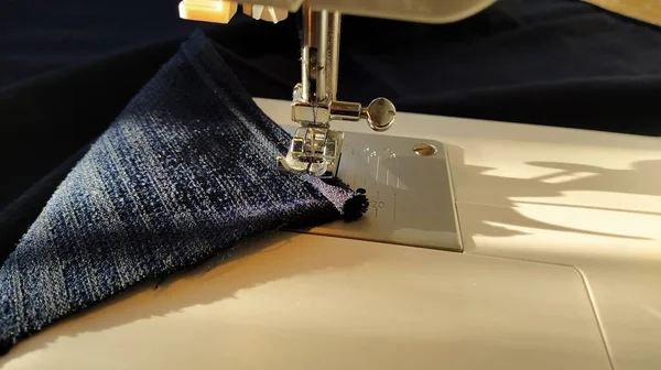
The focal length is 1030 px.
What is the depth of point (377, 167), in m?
0.39
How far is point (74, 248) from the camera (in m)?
0.34
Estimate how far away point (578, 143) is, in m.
0.43
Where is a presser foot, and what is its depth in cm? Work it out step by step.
Pixel: (314, 152)
Edge pixels: (278, 161), (342, 144)
Span in pixels = √((342 − 278)² + (161 − 144)²) = 66 px
Actual span ≈ 2.4 cm
Distance = focal length × actual span / span in pixels = 1030 × 2.4 / 66 = 37.5 cm
